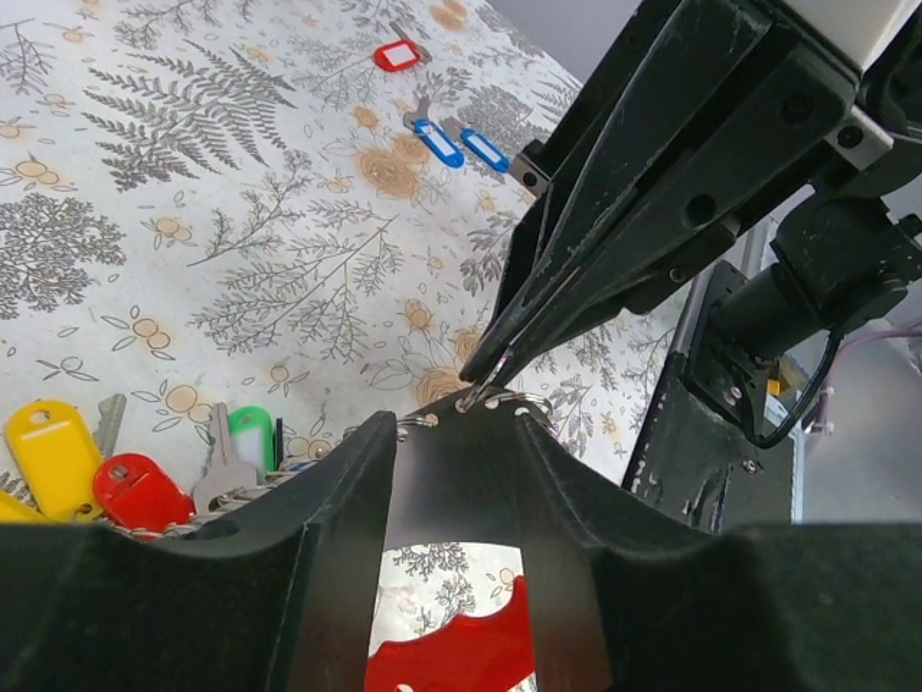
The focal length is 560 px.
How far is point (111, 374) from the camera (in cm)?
22.0
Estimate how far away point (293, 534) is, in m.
0.07
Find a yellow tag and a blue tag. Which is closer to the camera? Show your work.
Yellow tag: pixel (49, 440), depth ≈ 19.4 cm
Blue tag: pixel (430, 133), depth ≈ 41.8 cm
Depths: 19.4 < 41.8
Closer to the camera: yellow tag
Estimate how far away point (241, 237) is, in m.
0.29
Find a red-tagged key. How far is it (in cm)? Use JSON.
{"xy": [395, 56], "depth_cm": 45.0}
